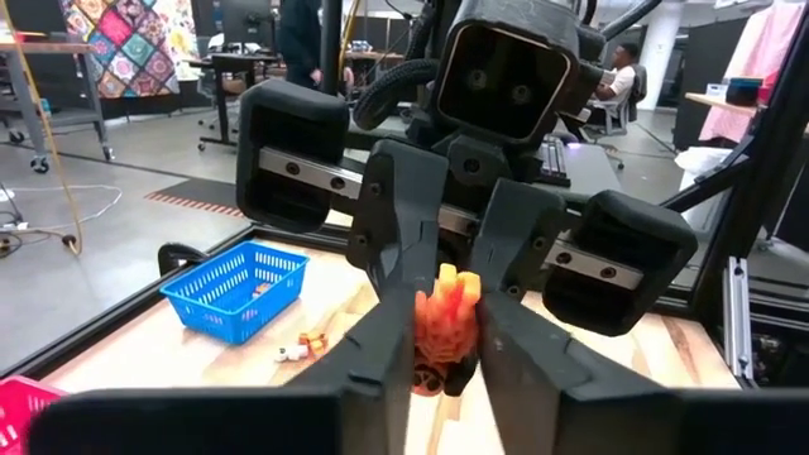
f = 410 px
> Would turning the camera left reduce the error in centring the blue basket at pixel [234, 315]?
Yes.
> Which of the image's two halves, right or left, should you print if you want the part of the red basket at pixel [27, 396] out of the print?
Right.
